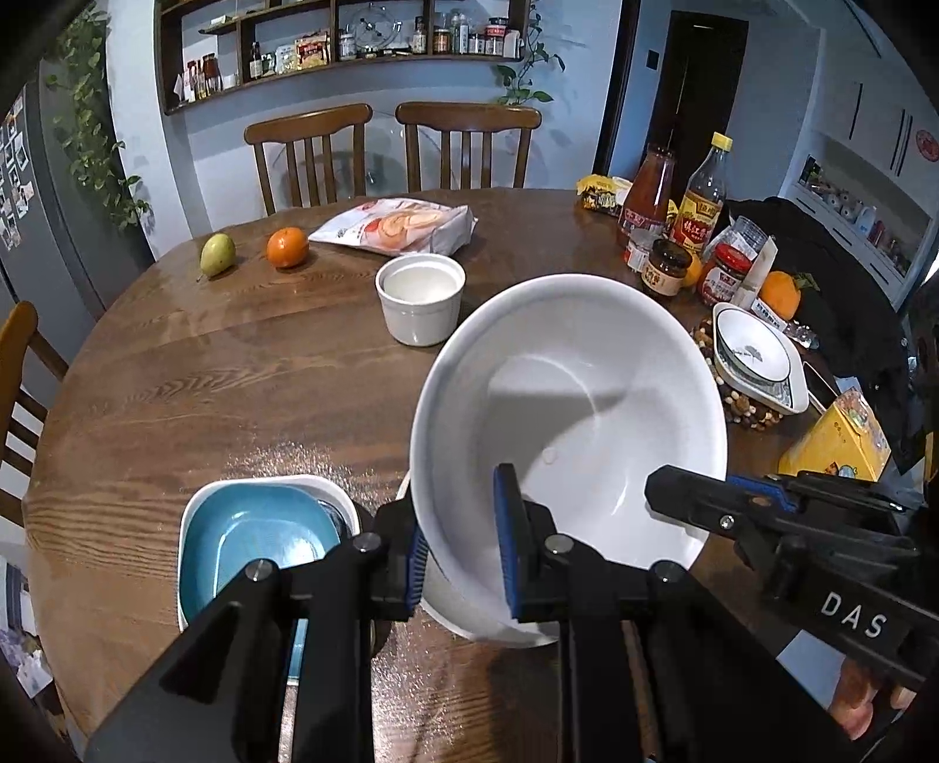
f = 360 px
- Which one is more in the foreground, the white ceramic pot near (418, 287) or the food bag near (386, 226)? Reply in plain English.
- The white ceramic pot.
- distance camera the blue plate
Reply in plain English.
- Looks like 216 mm.
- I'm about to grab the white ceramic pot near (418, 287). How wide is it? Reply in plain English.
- It's about 72 mm across.
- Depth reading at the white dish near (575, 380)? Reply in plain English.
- 150 mm.
